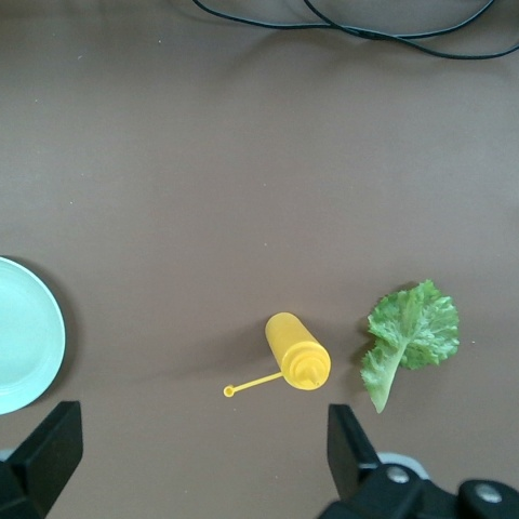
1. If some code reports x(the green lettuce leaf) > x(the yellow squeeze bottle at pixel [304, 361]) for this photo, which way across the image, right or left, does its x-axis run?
Right.
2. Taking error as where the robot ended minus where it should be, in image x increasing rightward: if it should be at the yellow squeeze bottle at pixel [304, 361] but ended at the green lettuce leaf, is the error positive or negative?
Positive.
